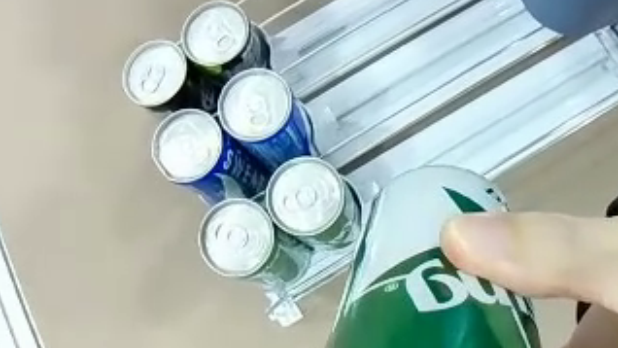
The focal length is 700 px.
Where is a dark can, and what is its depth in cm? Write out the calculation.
Location: (220, 39)
Edges: (202, 69), (250, 20)
Size in the image = √((250 - 202)² + (69 - 20)²) = 69 px
Physical size ≈ 5.0 cm
Distance from the camera = focal length × physical size / size in the image = 700 × 5.0 / 69 = 50.7 cm
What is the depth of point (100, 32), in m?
0.631
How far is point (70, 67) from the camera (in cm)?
62.7
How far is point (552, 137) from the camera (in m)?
0.584
